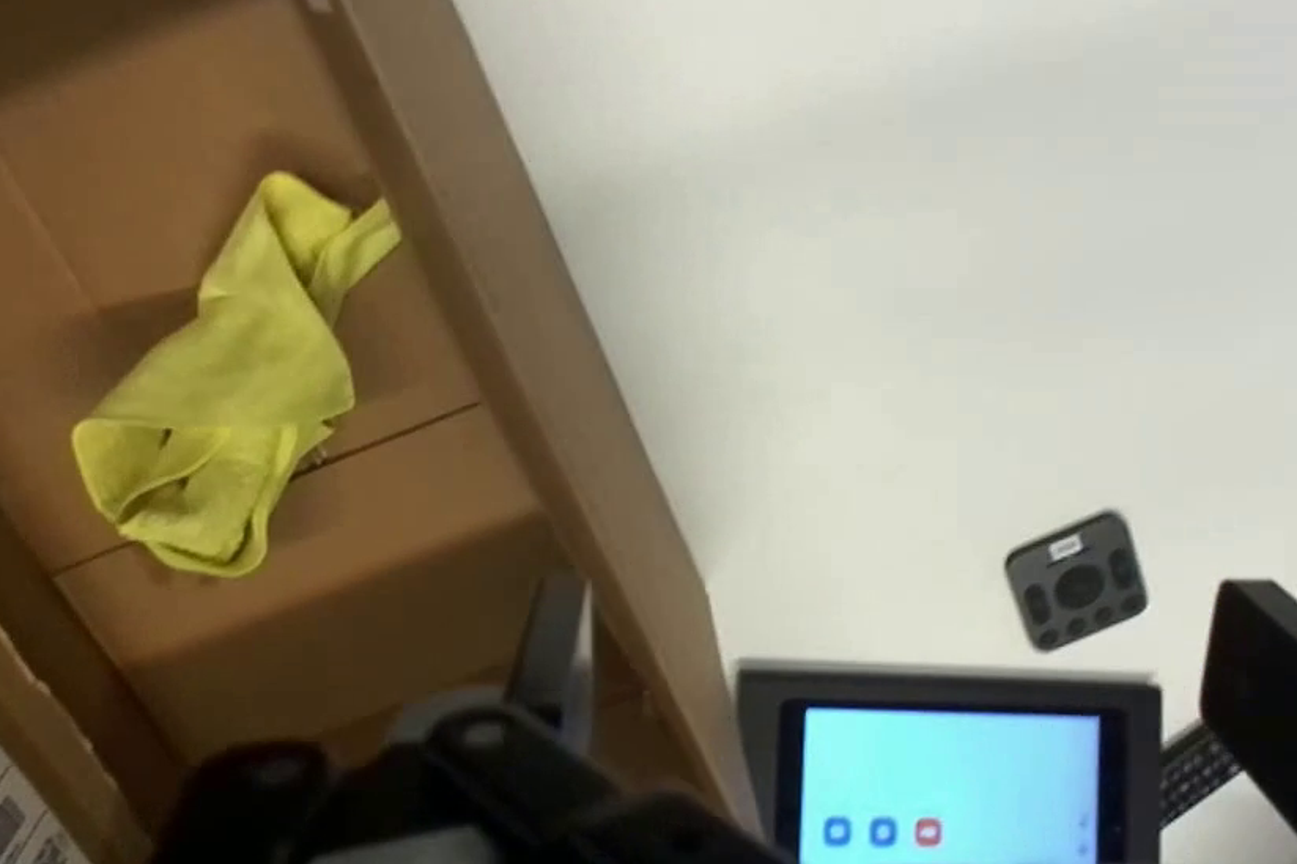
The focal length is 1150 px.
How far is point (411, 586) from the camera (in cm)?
72.0
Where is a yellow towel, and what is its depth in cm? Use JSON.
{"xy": [247, 359], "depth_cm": 57.3}
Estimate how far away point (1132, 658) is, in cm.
80.7
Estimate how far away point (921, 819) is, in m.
0.802
